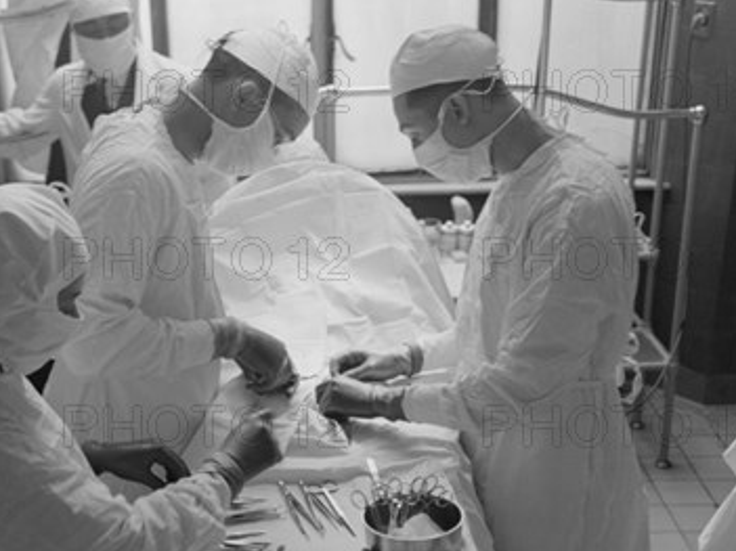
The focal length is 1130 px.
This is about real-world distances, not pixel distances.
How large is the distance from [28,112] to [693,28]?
248 centimetres

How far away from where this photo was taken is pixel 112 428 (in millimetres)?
2341

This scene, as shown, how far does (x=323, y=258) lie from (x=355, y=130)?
1783 mm

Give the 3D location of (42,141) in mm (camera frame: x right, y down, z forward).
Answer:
(-1139, -472, 3900)

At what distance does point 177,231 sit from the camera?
2230 mm

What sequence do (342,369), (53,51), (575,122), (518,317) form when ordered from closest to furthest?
(518,317), (342,369), (53,51), (575,122)

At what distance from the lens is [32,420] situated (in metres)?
1.60

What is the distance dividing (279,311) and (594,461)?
1071 millimetres

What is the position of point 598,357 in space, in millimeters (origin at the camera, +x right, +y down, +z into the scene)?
(450, 161, 2257)

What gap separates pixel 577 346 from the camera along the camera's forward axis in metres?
2.12

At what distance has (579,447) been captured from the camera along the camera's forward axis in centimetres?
224

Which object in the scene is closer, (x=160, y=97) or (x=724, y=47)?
(x=160, y=97)

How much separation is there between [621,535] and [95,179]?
49.8 inches

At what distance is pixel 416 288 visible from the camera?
320cm

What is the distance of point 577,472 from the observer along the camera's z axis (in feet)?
7.36

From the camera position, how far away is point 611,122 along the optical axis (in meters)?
4.95

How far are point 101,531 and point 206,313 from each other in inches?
34.9

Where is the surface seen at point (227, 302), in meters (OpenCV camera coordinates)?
(-0.39, 0.08, 3.14)

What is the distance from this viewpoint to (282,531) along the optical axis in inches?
73.5

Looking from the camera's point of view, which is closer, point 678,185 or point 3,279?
point 3,279

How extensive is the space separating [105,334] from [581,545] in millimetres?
1035

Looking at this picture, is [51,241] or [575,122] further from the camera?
[575,122]

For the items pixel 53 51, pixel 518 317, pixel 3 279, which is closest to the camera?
pixel 3 279
